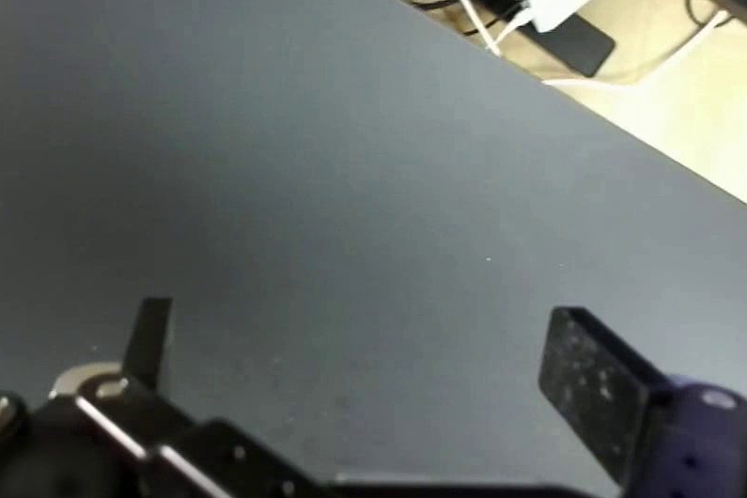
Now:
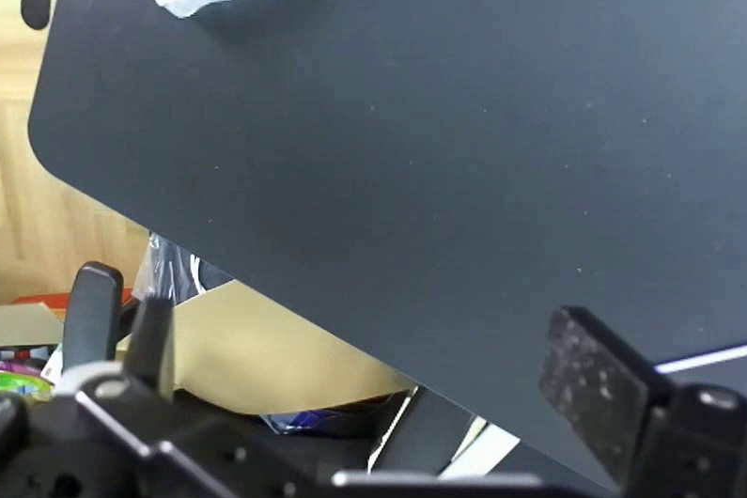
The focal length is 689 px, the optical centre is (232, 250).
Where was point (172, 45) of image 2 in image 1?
out of view
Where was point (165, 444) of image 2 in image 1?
on the gripper
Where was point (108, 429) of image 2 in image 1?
on the gripper
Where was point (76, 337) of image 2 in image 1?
out of view
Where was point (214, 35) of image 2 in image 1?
out of view
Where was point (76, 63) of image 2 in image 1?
out of view
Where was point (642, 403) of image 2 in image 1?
on the gripper
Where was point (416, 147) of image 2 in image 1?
out of view
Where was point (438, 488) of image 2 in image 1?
on the gripper
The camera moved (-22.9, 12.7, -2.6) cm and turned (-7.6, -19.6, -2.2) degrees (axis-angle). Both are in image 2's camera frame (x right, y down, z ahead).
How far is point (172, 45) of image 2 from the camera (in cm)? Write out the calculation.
In image 1: out of view, so can't triangulate
Depth by eye ≈ 71.8 cm
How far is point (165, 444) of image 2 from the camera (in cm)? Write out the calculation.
In image 1: it moves with the camera, so can't triangulate
Depth by eye ≈ 9.3 cm
